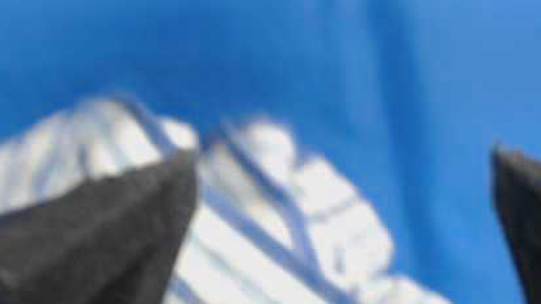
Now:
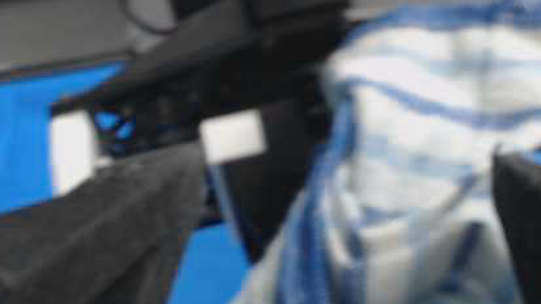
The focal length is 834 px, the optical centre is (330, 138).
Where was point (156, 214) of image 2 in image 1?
on the gripper
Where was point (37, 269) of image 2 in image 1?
on the gripper
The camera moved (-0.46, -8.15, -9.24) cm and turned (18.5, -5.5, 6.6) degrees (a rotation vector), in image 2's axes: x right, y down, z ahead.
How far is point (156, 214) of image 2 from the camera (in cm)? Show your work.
Match in image 1: it moves with the camera, so can't triangulate
Estimated depth: about 14.0 cm
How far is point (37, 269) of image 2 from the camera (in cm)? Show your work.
Match in image 1: it moves with the camera, so can't triangulate
Estimated depth: about 10.1 cm
